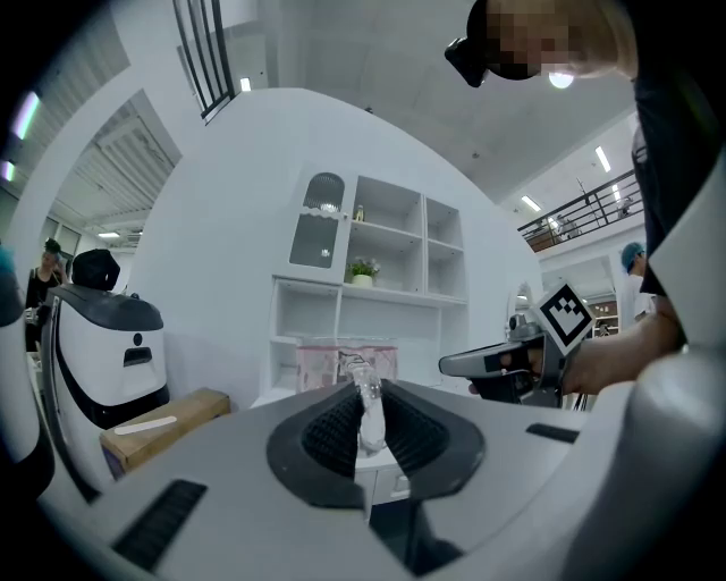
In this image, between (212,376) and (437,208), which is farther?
(437,208)

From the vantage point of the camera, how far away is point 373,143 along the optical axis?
4.105 feet

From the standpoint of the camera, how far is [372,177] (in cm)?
85.8

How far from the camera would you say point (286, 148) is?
40.68 inches

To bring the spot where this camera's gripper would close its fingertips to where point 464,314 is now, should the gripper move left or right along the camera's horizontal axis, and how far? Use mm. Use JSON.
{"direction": "right", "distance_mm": 552}

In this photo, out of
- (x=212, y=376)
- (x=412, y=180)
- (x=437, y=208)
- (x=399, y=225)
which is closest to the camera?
(x=212, y=376)

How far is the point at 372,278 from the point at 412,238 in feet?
1.00

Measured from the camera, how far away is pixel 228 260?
2.709 ft

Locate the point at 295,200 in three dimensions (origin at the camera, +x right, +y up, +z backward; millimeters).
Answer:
(-328, 435, -727)

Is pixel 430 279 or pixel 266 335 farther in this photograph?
pixel 430 279

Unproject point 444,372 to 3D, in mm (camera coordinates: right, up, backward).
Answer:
(102, -105, -197)

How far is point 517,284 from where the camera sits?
4.478ft

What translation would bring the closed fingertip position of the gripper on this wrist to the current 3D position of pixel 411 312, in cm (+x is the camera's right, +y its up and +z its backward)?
(28.4, -7.9, -93.7)

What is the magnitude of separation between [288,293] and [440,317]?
94.7cm

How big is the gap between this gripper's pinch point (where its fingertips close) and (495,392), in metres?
0.18

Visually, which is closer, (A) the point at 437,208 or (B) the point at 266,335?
(B) the point at 266,335

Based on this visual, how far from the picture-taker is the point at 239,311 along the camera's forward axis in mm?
801

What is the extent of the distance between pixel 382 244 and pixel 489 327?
107.7 cm

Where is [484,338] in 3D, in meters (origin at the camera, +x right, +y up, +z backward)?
(0.938, -0.368, -1.151)

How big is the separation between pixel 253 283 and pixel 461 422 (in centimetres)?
102.8

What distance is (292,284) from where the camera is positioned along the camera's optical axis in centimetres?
69.8

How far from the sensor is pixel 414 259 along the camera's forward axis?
928mm

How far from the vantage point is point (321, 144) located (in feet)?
3.65

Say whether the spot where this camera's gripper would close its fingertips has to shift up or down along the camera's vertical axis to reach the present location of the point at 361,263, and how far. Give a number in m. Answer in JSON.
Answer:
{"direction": "up", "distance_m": 0.200}

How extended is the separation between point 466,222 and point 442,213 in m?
0.49

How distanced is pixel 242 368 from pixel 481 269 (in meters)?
1.80

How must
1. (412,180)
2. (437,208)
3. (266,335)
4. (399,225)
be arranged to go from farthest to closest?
1. (412,180)
2. (399,225)
3. (437,208)
4. (266,335)
